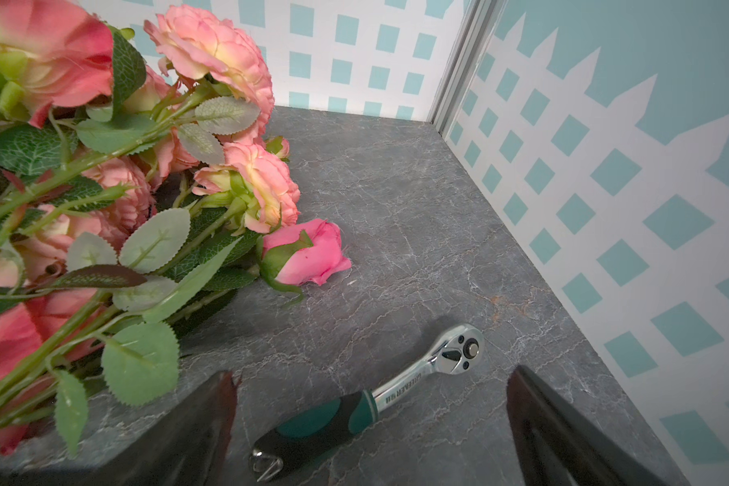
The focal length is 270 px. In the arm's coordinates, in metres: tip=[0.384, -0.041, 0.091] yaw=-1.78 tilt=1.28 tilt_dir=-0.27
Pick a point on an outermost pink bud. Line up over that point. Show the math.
Outermost pink bud: at (305, 253)
Going straight down, the gripper lands at: (342, 440)
Offset right in the picture: about -0.034 m
Offset up in the picture: about 0.090 m
Picture right, in the arm's axes = (cos(yaw), sin(yaw)) = (cos(-1.78), sin(-1.78)) = (-0.208, -0.978)
Picture up, in the arm's axes = (-sin(yaw), cos(yaw)) = (0.978, -0.208)
Move = offset right * picture right + offset up * picture up = -0.034 * (-0.208, -0.978) + 0.090 * (0.978, -0.208) = (0.095, 0.015) m
Target = tip + move = (0.384, -0.041) + (0.095, 0.015) = (0.479, -0.026) m
Distance to move = sqrt(0.095^2 + 0.015^2) = 0.096 m
Already lined up (within 0.02 m)? 0.096 >= 0.02, so no
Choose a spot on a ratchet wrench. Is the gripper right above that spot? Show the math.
Ratchet wrench: at (363, 406)
Going straight down, the gripper lands at: (342, 440)
Offset right in the picture: about 0.011 m
Offset up in the picture: about 0.015 m
Picture right, in the arm's axes = (cos(yaw), sin(yaw)) = (cos(-1.78), sin(-1.78)) = (-0.208, -0.978)
Picture up, in the arm's axes = (-sin(yaw), cos(yaw)) = (0.978, -0.208)
Move = offset right * picture right + offset up * picture up = 0.011 * (-0.208, -0.978) + 0.015 * (0.978, -0.208) = (0.012, -0.014) m
Target = tip + move = (0.384, -0.041) + (0.012, -0.014) = (0.396, -0.055) m
Distance to move = sqrt(0.012^2 + (-0.014)^2) = 0.018 m
Lined up (within 0.02 m)? 0.018 < 0.02, so yes
